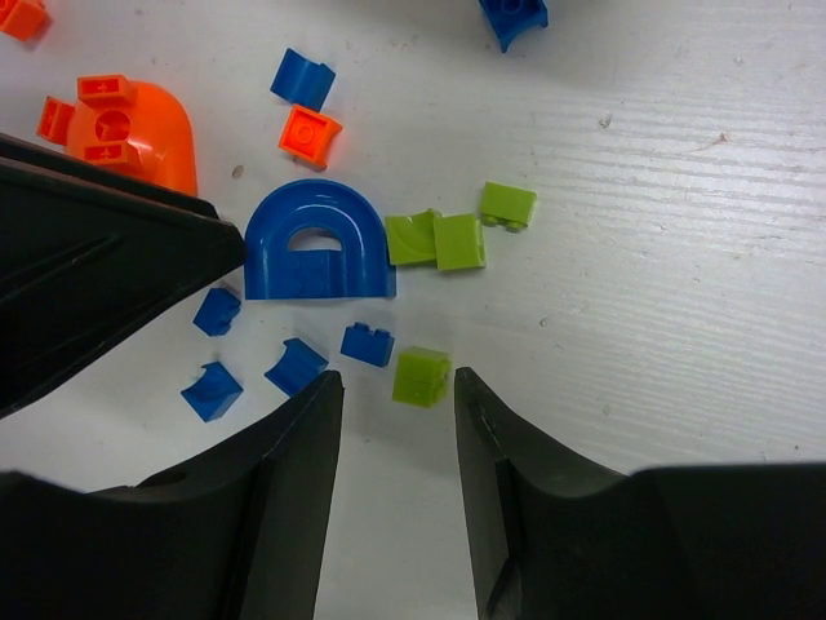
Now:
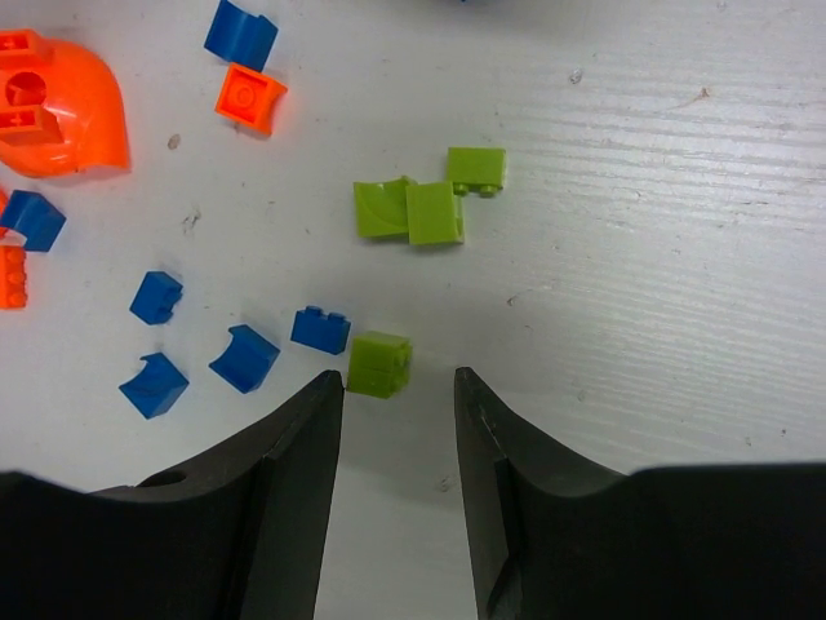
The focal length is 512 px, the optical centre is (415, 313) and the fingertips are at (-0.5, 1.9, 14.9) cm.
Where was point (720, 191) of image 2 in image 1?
[737, 226]
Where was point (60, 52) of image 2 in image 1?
[142, 93]
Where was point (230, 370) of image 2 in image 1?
[283, 379]
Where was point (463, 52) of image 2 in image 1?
[503, 97]
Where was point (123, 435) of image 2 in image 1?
[181, 437]
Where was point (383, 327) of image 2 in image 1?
[424, 343]
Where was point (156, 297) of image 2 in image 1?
[217, 312]
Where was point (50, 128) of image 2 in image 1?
[133, 160]
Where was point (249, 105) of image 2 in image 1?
[309, 141]
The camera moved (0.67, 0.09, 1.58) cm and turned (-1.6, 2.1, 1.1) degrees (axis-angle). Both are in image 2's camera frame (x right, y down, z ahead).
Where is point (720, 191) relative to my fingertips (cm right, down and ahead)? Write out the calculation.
Match in image 1: (737, 226)
Lens distortion: small
Without the rotation = (737, 226) rotated by (1.6, -2.1, -1.1) degrees = (711, 207)
Shift in y = 207 - 191 = 16 px
Pixels from centre = 207 - 313 = -106 px
Depth = (focal length * move down - pixels from centre * move ahead) / shift = (512 * 0.09 - (-106) * 1.58) / 16 = (46.08 - (-167.48)) / 16 = 213.56 / 16 = 13.3 cm
Right of the camera = (x - centre x) * depth / focal length = (720 - 415) * 13.3 / 512 = 7.9 cm
Down from the camera = (y - centre y) * depth / focal length = (191 - 313) * 13.3 / 512 = -3.2 cm
Offset = (right, down, depth) - fingertips = (7.9, -3.2, 13.3) - (-0.5, 1.9, 14.9) = (8.4, -5.1, -1.6) cm
Between the fingers? no
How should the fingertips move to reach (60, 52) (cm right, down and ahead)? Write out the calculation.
Match in image 1: (142, 93)
Lens distortion: small
Without the rotation = (142, 93) rotated by (1.6, -2.1, -1.1) degrees = (109, 77)
Shift in x = 109 - 60 = 49 px
Pixels from centre = 109 - 415 = -306 px
Depth = (focal length * move right - pixels from centre * move ahead) / shift = (512 * 0.67 - (-306) * 1.58) / 49 = (343.04 - (-483.48)) / 49 = 826.52 / 49 = 16.9 cm
Right of the camera: about -11.9 cm
Down from the camera: about -8.7 cm
Offset = (right, down, depth) - fingertips = (-11.9, -8.7, 16.9) - (-0.5, 1.9, 14.9) = (-11.4, -10.6, 2.0) cm
Between the fingers? no
